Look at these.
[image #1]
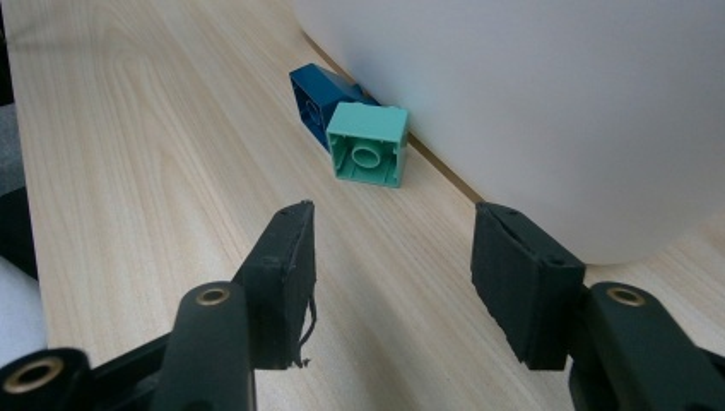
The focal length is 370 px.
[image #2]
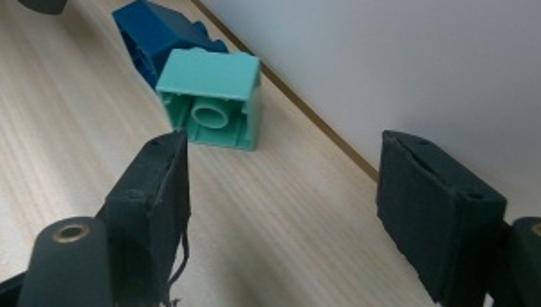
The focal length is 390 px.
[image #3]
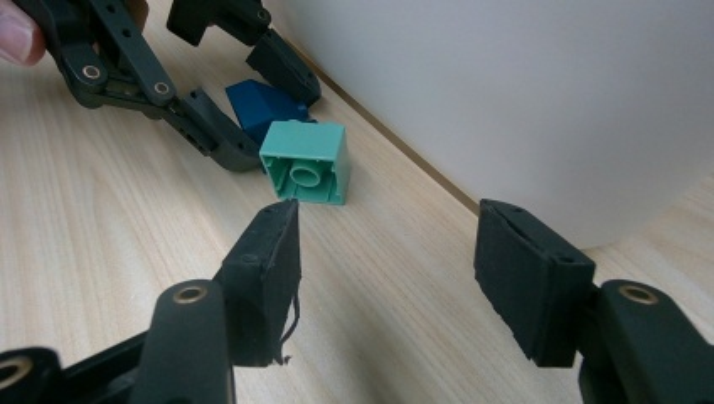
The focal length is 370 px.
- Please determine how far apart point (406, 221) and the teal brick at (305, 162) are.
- 5.0 cm.
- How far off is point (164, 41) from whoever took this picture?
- 25.4 cm.
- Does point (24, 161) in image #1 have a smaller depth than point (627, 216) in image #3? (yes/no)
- No.
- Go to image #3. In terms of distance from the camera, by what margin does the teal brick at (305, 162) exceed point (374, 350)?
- 2.1 cm.
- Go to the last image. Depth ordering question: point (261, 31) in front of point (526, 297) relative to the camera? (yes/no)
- No.
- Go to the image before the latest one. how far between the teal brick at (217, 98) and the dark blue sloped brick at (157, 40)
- 3.1 cm.
